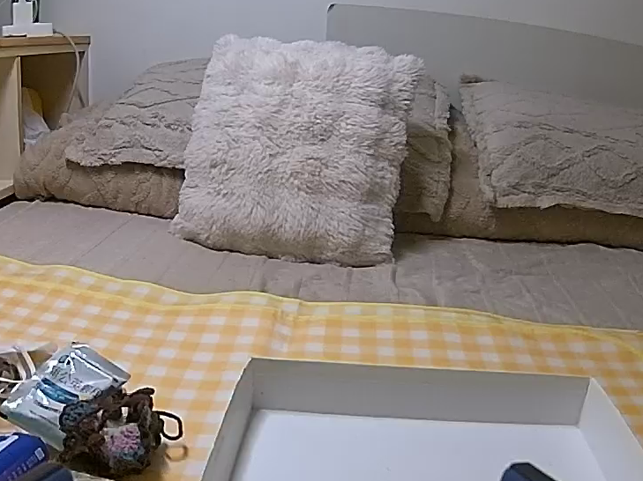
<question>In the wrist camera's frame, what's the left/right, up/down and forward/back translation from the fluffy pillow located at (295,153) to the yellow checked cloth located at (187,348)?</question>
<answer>0.116 metres to the left, 0.275 metres down and 0.275 metres back</answer>
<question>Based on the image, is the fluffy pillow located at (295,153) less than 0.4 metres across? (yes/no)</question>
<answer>yes</answer>
